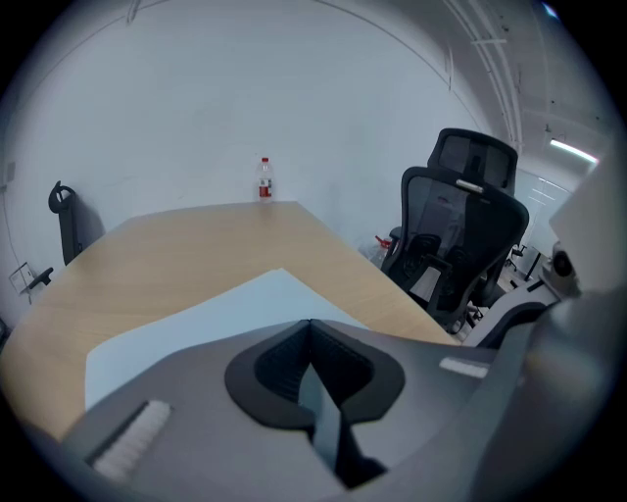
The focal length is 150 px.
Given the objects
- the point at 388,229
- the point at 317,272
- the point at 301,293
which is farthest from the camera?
the point at 388,229

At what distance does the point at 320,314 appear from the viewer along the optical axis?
191 mm

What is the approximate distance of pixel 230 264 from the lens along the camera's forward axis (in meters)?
0.275

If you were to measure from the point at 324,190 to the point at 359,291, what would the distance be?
0.775 meters

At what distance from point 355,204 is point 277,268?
888mm

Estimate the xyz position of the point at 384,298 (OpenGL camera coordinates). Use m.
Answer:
(0.120, -0.083, -0.224)

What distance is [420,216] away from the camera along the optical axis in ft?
1.846

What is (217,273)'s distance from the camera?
247 millimetres

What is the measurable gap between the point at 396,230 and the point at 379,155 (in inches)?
21.74

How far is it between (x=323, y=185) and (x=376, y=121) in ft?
1.975

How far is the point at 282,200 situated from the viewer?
82.1cm

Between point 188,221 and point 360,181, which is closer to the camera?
point 188,221

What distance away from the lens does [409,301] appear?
218 mm

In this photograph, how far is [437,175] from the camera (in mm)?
413

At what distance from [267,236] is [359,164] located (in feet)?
2.722

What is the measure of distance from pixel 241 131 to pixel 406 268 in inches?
43.43

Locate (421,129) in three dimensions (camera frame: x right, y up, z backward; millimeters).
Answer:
(945, 1025, -889)

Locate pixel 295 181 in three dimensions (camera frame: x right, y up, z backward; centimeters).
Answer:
(-9.5, 38.1, -79.7)

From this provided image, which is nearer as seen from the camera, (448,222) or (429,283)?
(448,222)

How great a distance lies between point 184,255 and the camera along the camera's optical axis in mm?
281

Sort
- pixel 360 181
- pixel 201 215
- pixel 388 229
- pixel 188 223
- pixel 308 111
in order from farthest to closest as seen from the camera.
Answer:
pixel 388 229, pixel 360 181, pixel 308 111, pixel 201 215, pixel 188 223

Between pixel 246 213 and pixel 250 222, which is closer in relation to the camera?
pixel 250 222

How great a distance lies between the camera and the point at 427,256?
1.795 feet
